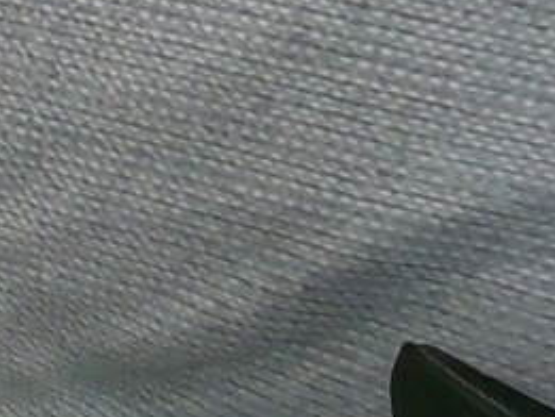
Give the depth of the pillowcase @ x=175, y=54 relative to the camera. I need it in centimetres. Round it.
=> Around 16 centimetres
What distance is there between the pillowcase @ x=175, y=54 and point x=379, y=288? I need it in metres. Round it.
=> Around 0.06 metres
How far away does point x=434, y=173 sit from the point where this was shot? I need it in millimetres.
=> Around 156 millimetres
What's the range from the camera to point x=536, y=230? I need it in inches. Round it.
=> Around 6 inches
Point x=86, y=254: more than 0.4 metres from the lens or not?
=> Nope
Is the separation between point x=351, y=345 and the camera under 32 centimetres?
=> Yep
